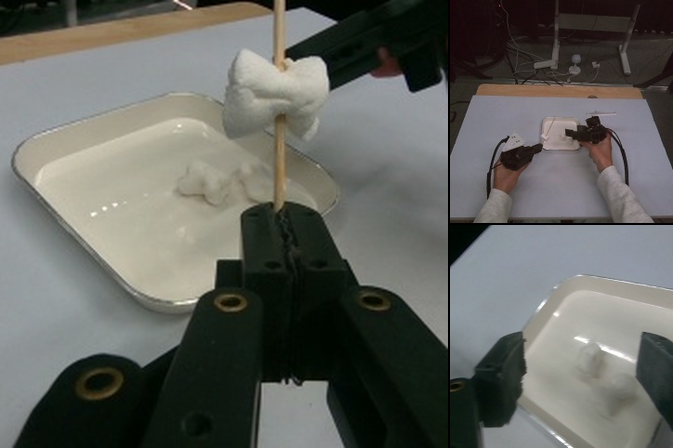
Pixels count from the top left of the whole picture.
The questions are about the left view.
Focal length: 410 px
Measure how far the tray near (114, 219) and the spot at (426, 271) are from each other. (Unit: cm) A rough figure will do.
18
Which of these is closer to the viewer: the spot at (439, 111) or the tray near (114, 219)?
tray near (114, 219)
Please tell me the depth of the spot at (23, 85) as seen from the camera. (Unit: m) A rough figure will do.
0.31
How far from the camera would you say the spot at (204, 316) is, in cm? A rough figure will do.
7
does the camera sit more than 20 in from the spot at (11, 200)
no
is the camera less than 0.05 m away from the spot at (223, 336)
no
